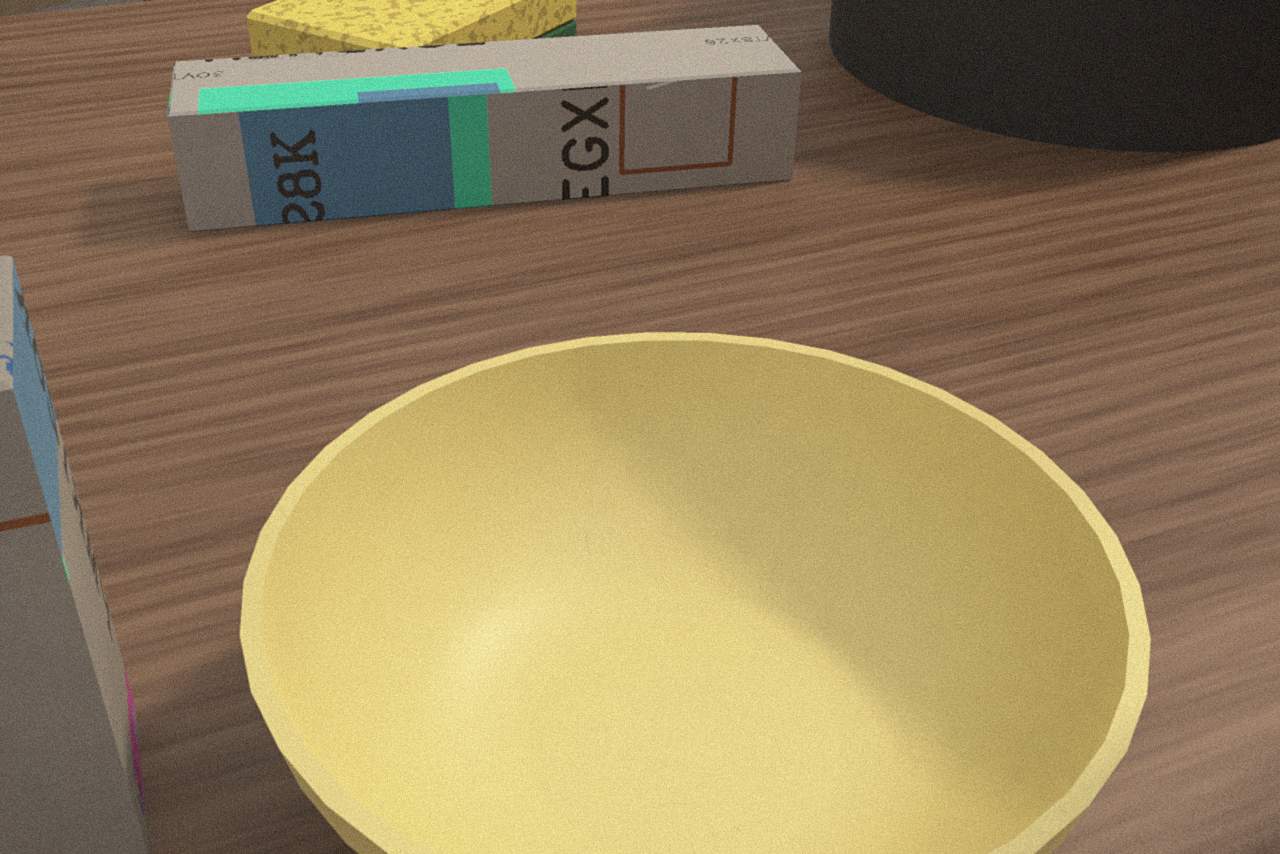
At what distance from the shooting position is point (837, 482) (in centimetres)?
26.9

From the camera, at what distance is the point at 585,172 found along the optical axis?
1.377 feet

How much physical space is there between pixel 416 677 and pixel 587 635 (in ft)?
0.116

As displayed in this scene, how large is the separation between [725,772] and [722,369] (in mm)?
80

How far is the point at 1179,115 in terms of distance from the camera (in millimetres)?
454

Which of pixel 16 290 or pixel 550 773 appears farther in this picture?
pixel 550 773

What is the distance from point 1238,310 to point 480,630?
23.7 cm

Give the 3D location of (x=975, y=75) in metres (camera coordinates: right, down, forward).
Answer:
(0.114, -0.119, 0.466)

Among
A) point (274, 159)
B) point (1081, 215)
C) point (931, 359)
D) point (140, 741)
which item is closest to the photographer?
point (140, 741)

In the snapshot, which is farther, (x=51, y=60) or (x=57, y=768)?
(x=51, y=60)

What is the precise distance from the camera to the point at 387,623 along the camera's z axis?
24.2 centimetres

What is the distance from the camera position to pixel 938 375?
0.345 m

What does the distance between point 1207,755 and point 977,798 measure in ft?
0.178

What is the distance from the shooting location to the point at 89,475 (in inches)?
12.01

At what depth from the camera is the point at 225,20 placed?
1.823ft

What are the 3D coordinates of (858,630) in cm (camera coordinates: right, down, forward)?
(4.1, 3.8, 25.8)

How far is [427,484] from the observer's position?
0.256 meters
